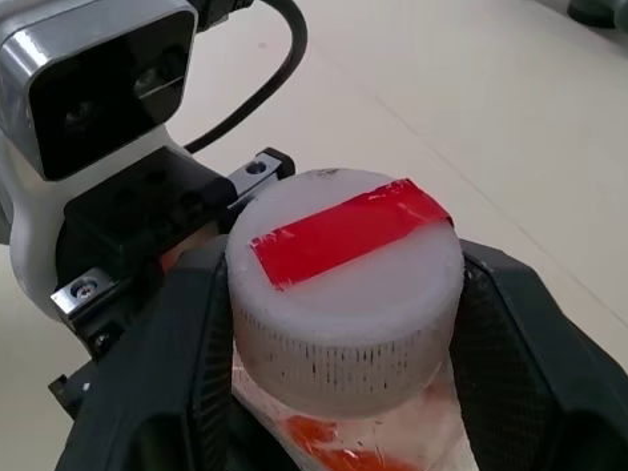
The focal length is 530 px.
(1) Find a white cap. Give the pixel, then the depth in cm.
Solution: (343, 262), 8.2 centimetres
